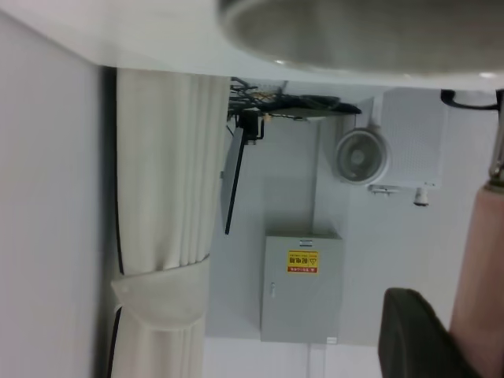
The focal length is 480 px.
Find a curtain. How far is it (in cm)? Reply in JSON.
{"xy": [161, 235], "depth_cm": 82.3}
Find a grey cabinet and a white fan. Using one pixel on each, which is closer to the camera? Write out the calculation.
Grey cabinet: pixel (302, 285), depth ~ 355.7 cm
White fan: pixel (358, 156), depth ~ 280.4 cm
Comparison: 280.4 < 355.7
Closer: white fan
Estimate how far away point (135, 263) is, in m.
0.83
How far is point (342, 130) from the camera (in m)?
3.08
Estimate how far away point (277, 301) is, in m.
3.61
